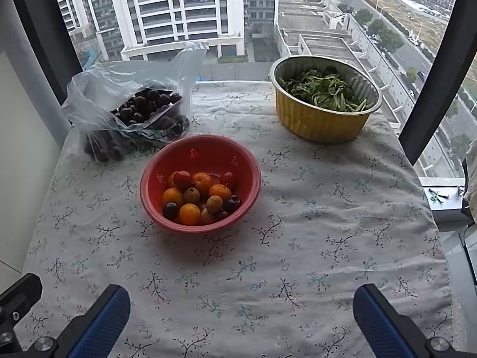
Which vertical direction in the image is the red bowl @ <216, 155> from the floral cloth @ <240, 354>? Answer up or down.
up
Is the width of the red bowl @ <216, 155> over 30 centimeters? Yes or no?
No.
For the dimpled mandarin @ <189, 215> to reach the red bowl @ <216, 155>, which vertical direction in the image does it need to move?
up
